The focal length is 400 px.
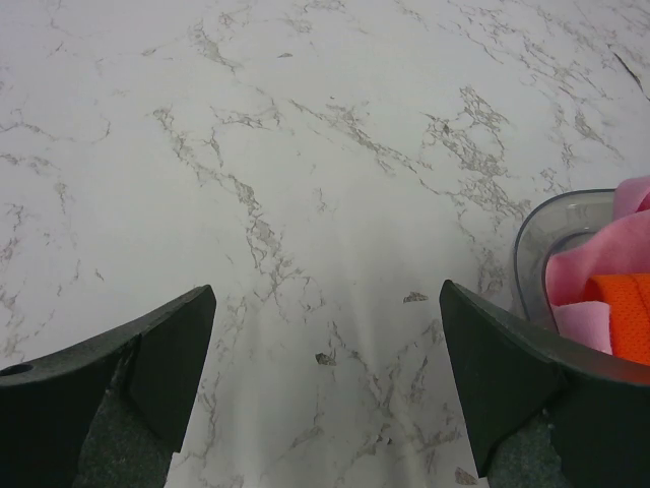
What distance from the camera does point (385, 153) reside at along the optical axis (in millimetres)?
282

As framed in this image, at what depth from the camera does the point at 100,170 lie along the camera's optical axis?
0.261 m

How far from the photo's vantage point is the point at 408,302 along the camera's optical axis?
0.227 meters

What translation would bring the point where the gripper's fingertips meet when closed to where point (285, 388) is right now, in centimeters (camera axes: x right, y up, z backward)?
(-2.1, -5.4, -5.2)

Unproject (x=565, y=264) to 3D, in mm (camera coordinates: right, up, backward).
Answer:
(88, -7, -148)

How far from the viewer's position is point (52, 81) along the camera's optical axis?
298 mm

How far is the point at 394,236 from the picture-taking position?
0.248 meters

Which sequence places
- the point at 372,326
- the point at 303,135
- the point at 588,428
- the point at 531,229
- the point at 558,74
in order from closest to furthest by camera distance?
the point at 588,428, the point at 531,229, the point at 372,326, the point at 303,135, the point at 558,74

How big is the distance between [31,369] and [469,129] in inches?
11.67

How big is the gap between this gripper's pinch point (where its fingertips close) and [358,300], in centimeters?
8.0

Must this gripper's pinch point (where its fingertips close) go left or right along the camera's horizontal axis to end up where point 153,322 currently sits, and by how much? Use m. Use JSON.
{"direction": "left", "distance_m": 0.045}

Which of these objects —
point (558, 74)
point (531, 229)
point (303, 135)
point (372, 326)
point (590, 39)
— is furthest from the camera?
point (590, 39)

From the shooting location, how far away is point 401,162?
0.278m

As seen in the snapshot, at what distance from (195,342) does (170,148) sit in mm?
186

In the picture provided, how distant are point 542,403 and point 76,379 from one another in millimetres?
89

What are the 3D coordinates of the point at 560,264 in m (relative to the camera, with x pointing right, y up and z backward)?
(0.086, -0.007, -0.148)

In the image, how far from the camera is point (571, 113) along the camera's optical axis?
1.024ft

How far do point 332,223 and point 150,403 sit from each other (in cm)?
16.8

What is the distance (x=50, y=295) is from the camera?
21.8 centimetres

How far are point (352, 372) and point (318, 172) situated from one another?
13.4 centimetres

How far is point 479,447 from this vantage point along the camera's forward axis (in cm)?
11.3

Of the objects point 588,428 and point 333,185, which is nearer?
point 588,428

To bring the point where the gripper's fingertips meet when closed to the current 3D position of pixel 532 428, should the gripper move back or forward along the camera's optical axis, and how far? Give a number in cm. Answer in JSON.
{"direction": "back", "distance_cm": 6.6}

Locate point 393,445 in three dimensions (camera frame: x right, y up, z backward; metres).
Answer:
(0.030, -0.096, -0.190)

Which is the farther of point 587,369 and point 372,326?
point 372,326

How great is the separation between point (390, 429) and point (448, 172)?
0.562 ft
